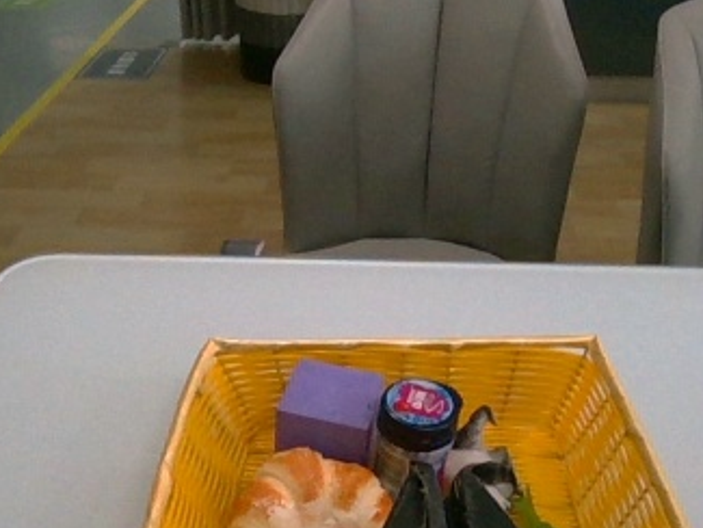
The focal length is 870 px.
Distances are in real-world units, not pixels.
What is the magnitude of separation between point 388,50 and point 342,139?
5.46 inches

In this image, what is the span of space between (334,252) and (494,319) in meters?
0.600

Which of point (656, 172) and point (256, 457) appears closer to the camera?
point (256, 457)

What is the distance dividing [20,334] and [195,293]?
0.155 m

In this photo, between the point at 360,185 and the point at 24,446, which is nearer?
the point at 24,446

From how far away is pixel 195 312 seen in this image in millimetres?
760

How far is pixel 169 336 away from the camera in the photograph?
726 mm

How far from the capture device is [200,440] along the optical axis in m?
0.525

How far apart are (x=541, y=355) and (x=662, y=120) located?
0.561 meters

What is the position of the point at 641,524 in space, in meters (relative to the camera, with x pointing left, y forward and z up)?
(-0.161, 0.469, -0.145)

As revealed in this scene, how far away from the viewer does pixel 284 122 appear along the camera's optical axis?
119.1 cm

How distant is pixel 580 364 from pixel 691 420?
0.361 feet

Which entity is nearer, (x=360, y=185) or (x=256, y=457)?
(x=256, y=457)

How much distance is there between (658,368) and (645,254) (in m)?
0.426

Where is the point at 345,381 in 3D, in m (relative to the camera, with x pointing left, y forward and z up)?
(0.004, 0.543, -0.075)

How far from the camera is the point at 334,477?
494 millimetres

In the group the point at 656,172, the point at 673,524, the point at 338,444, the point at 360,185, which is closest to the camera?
the point at 673,524

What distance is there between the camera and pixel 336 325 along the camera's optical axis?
0.739 meters

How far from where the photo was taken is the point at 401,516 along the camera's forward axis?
0.087 meters

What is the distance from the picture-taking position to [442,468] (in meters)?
0.504

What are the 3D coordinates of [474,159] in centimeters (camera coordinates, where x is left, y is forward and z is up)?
(-17.3, 122.2, 14.6)

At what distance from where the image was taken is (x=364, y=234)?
52.93 inches

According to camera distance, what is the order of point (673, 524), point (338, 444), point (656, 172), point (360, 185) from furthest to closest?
point (360, 185) → point (656, 172) → point (338, 444) → point (673, 524)
